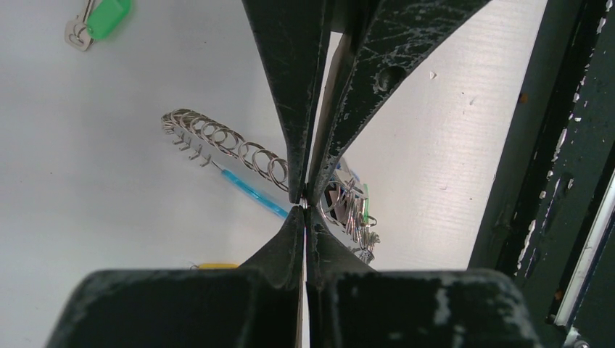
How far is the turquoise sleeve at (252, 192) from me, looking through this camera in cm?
around 28.7 cm

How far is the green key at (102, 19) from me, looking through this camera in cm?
around 26.0 cm

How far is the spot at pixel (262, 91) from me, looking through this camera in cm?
around 26.7 cm

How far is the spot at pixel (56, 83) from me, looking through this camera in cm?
around 28.2 cm

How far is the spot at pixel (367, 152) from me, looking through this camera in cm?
around 27.0 cm

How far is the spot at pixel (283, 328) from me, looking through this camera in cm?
around 5.5 cm

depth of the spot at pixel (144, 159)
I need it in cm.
around 29.1 cm

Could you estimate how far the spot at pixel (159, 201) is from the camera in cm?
around 30.0 cm

